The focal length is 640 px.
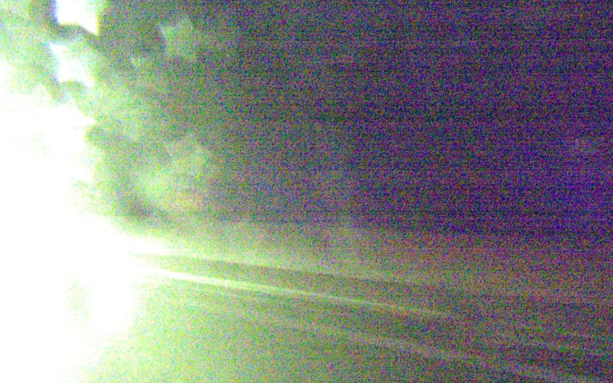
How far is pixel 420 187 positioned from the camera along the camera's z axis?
10048 mm

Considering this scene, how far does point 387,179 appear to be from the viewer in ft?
34.6

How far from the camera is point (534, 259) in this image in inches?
245

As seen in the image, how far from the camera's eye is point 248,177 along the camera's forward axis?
508 inches

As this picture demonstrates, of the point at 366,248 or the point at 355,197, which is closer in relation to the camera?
the point at 366,248

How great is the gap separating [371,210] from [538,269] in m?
3.58

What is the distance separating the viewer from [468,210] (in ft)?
27.7

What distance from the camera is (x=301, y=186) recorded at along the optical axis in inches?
460

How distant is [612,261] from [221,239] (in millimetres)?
6014

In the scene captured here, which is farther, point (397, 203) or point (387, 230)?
point (397, 203)

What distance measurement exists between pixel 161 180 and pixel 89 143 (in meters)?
11.1

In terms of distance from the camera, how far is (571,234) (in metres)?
6.20

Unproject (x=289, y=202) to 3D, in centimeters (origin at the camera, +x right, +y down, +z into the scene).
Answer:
(-27, 18, 1113)

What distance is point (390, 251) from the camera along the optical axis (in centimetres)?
755

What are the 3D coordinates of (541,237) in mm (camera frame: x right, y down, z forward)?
(2359, 453, 6229)

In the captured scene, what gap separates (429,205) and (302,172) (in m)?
3.39

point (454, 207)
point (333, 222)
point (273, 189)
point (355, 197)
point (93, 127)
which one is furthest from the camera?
point (273, 189)

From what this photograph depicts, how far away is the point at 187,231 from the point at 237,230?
1.33 meters

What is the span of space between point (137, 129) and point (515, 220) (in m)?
4.83

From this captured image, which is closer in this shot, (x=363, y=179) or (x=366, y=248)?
(x=366, y=248)

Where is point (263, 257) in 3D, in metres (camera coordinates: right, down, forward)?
(-0.59, 0.90, 9.18)

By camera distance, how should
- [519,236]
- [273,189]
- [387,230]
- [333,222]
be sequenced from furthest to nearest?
[273,189] → [333,222] → [387,230] → [519,236]

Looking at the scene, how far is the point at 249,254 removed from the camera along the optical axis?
31.0 feet
